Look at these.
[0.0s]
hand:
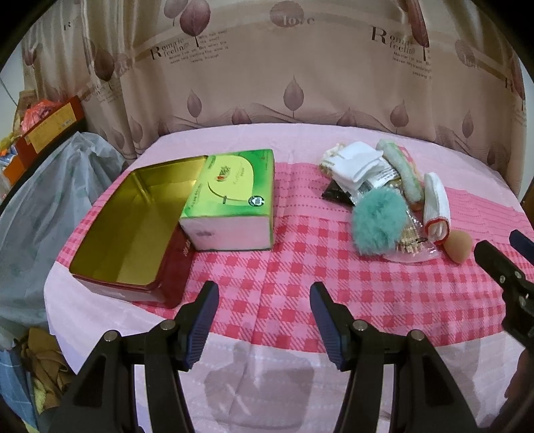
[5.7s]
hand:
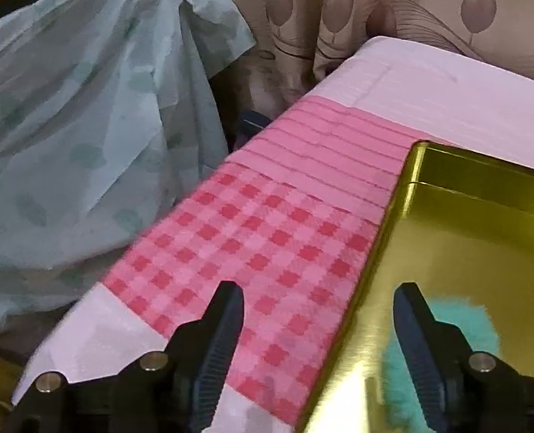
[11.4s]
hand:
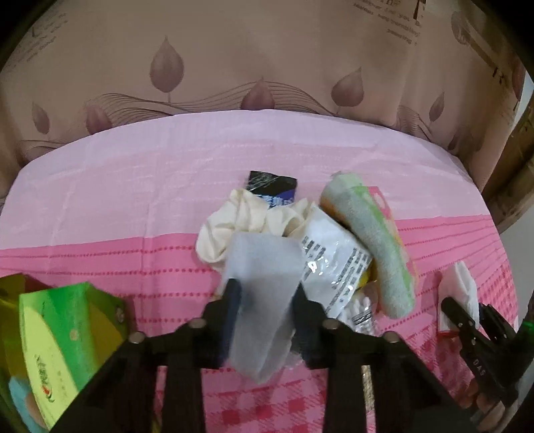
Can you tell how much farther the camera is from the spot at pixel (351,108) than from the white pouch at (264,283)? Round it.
Looks like 19cm.
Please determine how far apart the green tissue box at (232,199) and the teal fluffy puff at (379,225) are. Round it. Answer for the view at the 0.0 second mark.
Approximately 16cm.
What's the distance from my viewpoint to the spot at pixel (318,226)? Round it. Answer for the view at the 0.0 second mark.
Estimated at 24cm.
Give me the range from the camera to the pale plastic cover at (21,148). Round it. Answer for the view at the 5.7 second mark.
Around 53cm.
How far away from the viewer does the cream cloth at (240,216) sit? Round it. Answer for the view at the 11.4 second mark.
It's about 14cm away.
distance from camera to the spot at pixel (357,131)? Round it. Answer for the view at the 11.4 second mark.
I'd estimate 29cm.
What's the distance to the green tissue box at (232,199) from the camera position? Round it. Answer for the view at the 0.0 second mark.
The camera is 20cm from the green tissue box at (232,199).
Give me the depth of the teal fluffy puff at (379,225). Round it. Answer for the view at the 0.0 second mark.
Close to 19cm.
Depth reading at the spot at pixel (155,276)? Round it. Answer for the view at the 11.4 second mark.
It's about 15cm away.
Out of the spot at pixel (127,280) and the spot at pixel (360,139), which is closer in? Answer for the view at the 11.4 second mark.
Going with the spot at pixel (127,280).
